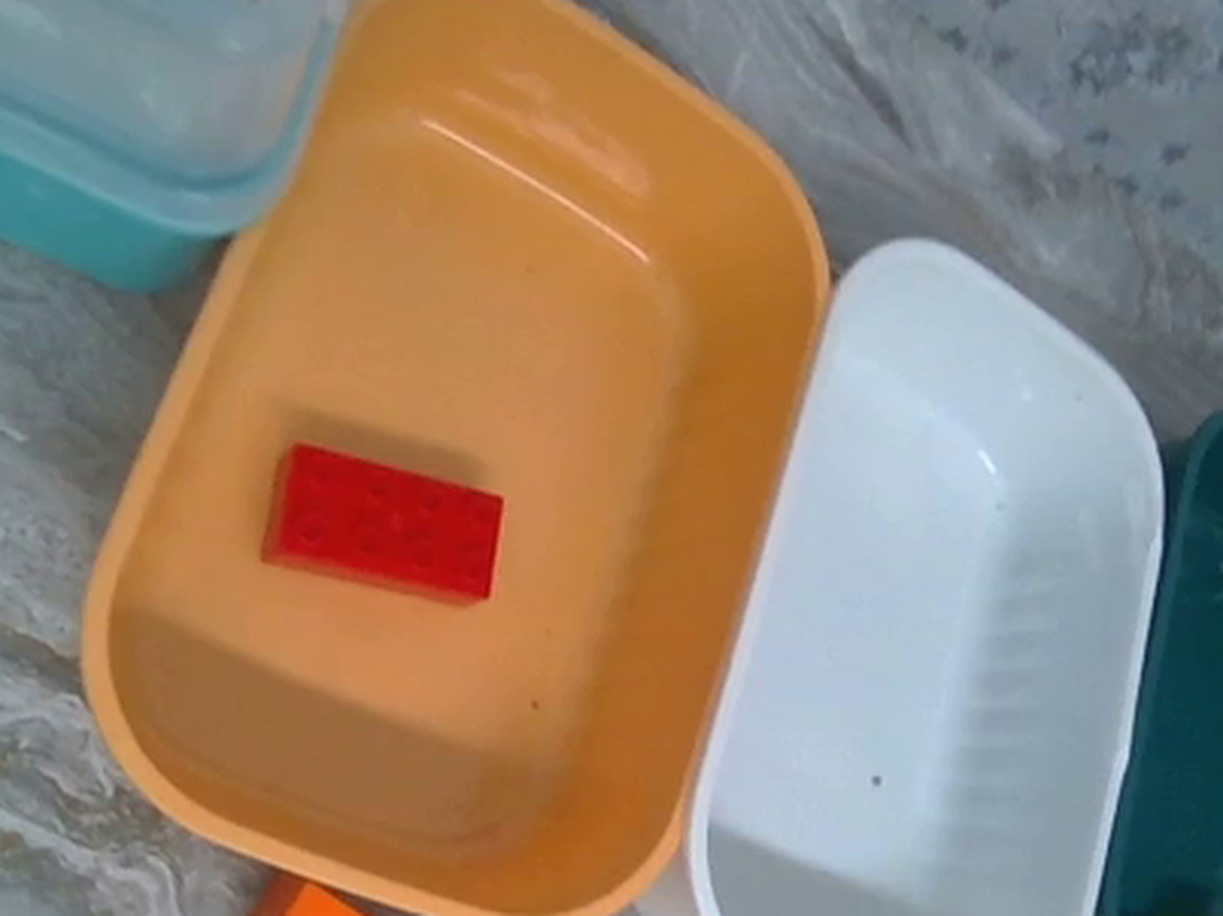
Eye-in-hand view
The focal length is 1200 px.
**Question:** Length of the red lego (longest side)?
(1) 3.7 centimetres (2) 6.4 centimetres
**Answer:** 2

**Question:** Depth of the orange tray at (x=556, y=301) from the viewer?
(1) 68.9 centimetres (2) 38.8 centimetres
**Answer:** 2

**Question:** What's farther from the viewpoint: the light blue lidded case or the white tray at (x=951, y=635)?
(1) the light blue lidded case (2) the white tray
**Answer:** 2

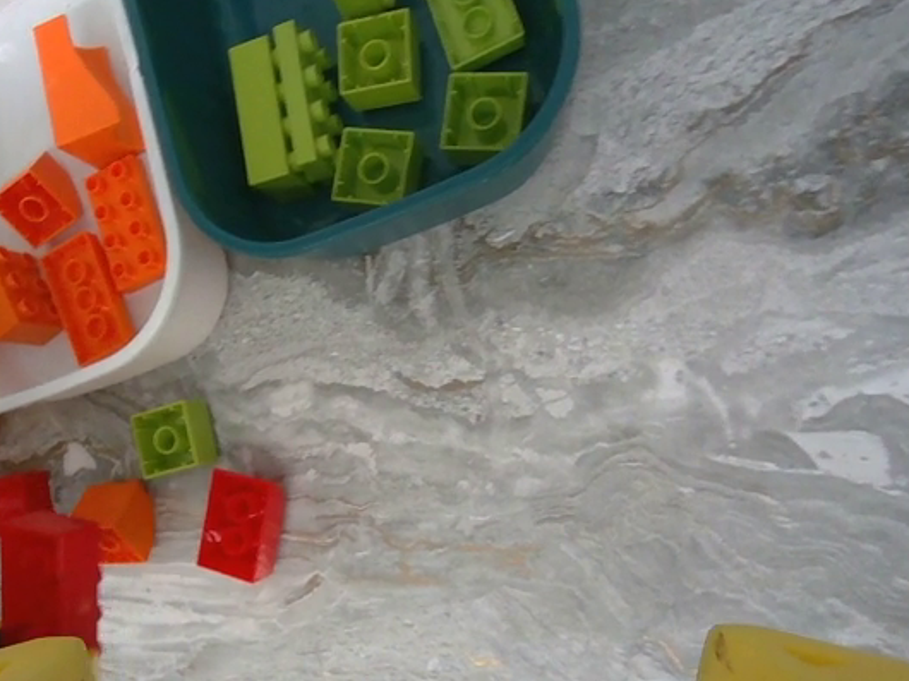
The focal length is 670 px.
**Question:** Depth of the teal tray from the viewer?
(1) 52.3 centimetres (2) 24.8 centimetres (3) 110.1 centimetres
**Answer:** 2

